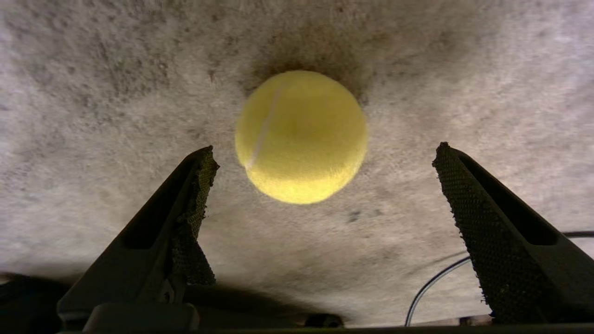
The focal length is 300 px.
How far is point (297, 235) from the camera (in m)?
0.32
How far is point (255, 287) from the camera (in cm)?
46.5
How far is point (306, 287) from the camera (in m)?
0.47
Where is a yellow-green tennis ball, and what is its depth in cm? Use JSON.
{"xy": [302, 128], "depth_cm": 12.7}
